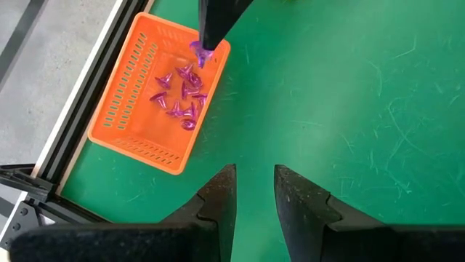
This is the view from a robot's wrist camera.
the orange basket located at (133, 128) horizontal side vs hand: Left
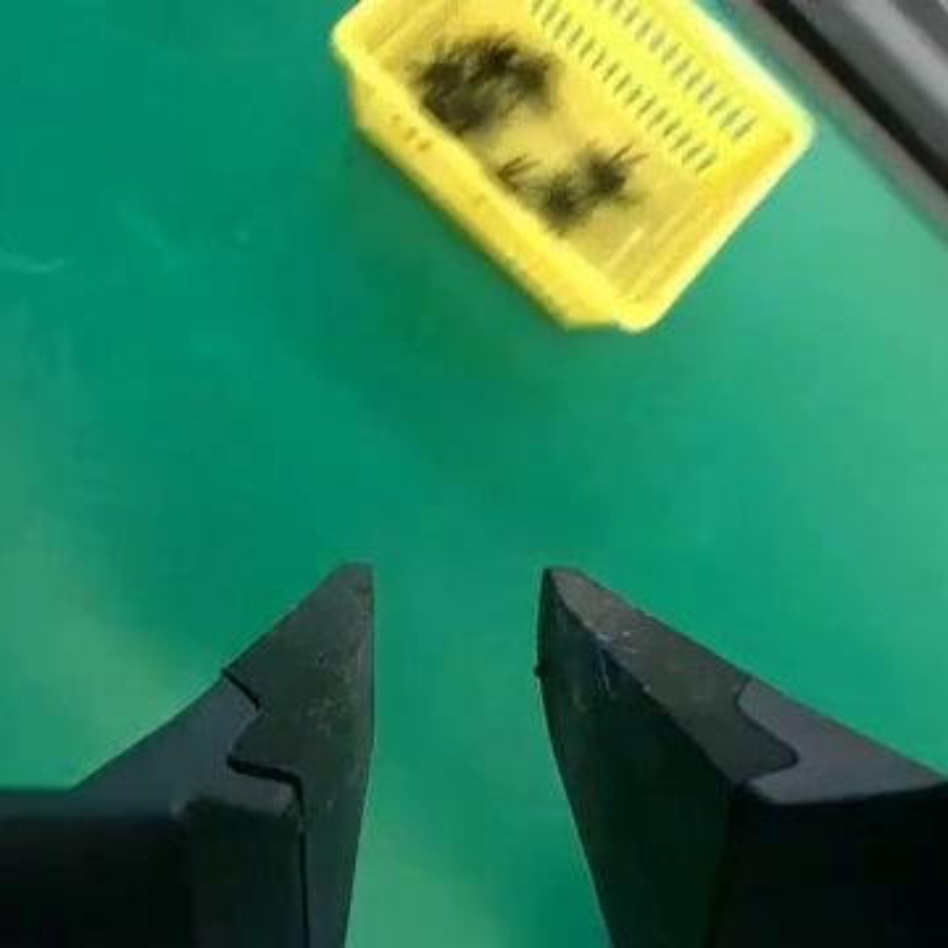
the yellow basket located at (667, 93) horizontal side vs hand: Right
